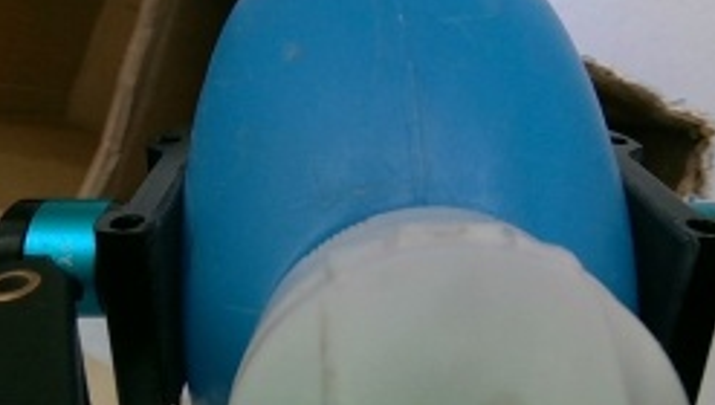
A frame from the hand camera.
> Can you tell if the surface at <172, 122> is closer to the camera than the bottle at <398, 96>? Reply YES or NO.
NO
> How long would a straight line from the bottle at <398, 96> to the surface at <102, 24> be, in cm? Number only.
30.3
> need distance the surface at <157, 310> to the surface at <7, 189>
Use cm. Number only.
13.7
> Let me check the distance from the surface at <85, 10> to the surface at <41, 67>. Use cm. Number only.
4.0
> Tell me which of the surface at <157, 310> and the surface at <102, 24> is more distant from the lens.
surface at <102, 24>
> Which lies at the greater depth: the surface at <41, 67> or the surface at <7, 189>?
surface at <41, 67>
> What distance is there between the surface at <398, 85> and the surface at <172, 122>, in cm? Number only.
13.8
